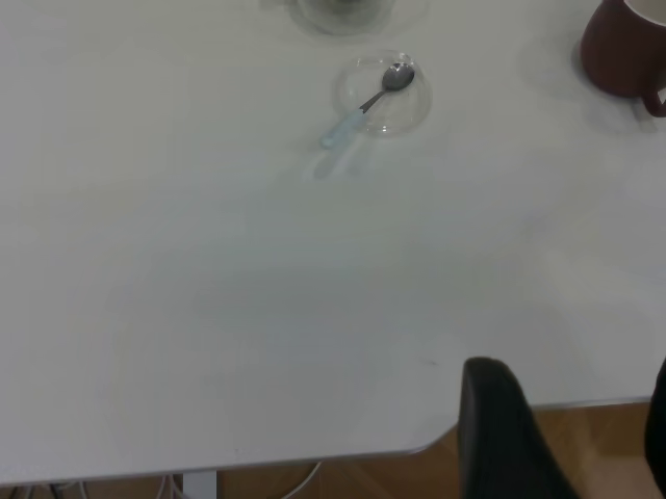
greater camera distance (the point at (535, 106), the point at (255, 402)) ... the point at (535, 106)
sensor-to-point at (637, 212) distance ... 530mm
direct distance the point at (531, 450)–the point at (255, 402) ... 377mm
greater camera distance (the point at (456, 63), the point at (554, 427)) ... the point at (554, 427)
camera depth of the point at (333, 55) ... 593mm
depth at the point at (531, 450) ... 91mm
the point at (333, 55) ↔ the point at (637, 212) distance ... 299mm
